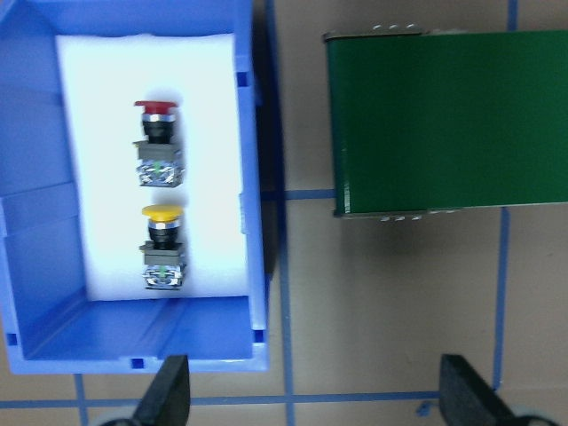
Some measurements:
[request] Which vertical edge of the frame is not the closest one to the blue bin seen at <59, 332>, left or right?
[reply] right
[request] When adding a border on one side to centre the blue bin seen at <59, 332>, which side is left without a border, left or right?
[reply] right
